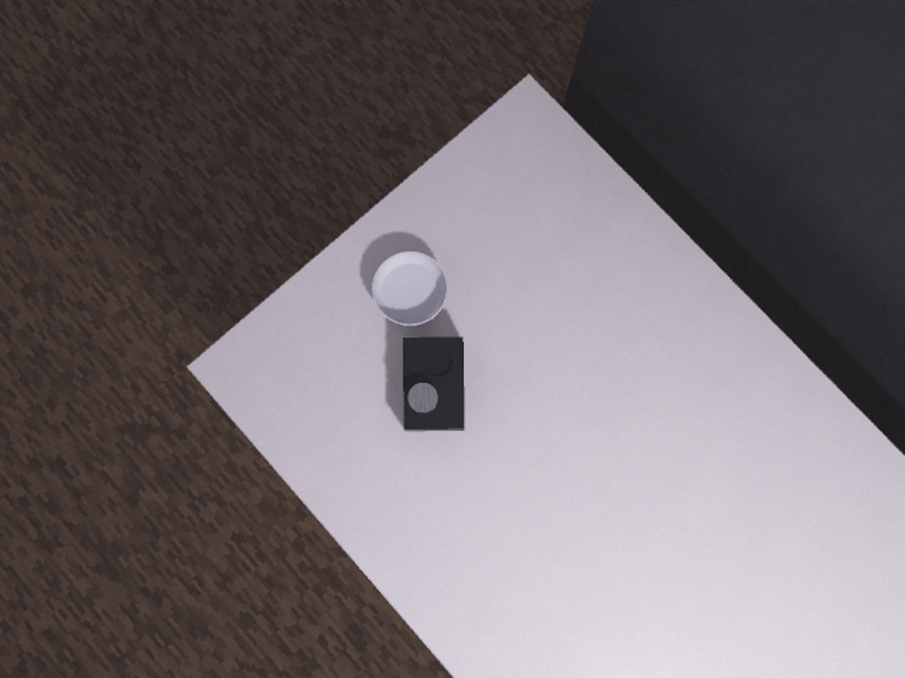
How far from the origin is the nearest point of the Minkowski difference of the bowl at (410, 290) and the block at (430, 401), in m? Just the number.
0.02
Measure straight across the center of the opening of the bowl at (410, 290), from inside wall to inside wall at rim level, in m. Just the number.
0.09
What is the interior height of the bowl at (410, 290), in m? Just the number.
0.02
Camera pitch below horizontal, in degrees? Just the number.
81
